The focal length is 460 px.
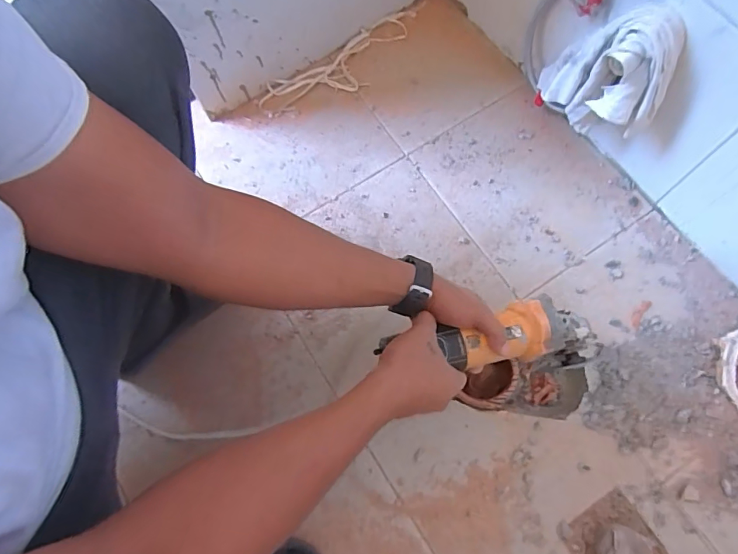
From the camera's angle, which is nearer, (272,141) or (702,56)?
(702,56)

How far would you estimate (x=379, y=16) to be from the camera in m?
0.852

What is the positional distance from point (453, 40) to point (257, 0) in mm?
369

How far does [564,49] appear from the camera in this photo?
65.5 centimetres

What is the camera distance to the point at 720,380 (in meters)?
0.614

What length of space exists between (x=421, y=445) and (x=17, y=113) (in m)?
0.553

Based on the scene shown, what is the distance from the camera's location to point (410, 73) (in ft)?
2.788

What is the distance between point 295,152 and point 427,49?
32.9cm

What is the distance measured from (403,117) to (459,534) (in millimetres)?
652

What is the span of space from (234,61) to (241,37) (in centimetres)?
4.4

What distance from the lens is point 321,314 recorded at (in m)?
0.702

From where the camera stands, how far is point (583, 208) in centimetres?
71.8

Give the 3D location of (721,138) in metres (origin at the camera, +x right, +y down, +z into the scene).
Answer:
(0.440, -0.172, 0.551)

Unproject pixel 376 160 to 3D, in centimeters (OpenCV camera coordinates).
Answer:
(1.4, -19.6, 77.7)

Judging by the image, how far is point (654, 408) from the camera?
616 millimetres

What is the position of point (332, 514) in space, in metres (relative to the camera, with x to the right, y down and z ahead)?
(-0.047, 0.313, 0.618)

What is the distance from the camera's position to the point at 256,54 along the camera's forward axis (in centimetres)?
77.7

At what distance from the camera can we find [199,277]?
1.264 ft

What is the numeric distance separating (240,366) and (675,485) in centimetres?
61.7

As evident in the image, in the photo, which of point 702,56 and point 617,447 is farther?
point 617,447

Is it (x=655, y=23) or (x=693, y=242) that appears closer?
(x=655, y=23)

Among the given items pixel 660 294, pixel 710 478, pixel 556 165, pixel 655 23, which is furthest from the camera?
pixel 556 165

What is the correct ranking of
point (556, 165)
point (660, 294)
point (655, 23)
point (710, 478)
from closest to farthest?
point (655, 23), point (710, 478), point (660, 294), point (556, 165)
